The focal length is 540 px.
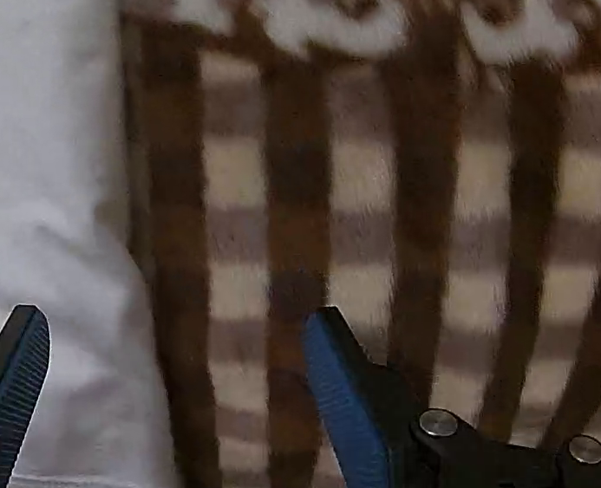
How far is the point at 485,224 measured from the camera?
13.1 centimetres

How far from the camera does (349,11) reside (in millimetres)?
118

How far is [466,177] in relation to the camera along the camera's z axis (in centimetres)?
12.8

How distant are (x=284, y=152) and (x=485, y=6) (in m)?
0.06

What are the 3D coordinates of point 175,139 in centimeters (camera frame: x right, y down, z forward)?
(-3.3, -2.8, 13.4)

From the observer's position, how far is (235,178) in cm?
13.6

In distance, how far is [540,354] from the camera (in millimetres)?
141

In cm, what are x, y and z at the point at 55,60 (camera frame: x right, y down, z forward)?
(-6.5, -4.9, 12.4)

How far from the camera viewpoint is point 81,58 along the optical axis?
12.4cm

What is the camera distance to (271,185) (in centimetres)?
13.5

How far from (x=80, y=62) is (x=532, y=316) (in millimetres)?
142

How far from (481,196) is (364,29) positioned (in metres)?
0.05

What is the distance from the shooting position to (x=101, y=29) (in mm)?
123

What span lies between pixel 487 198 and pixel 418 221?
19 mm

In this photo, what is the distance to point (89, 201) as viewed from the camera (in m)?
0.13

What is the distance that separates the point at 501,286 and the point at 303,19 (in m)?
0.09

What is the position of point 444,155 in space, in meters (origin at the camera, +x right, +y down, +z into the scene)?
(0.036, -0.021, 0.126)
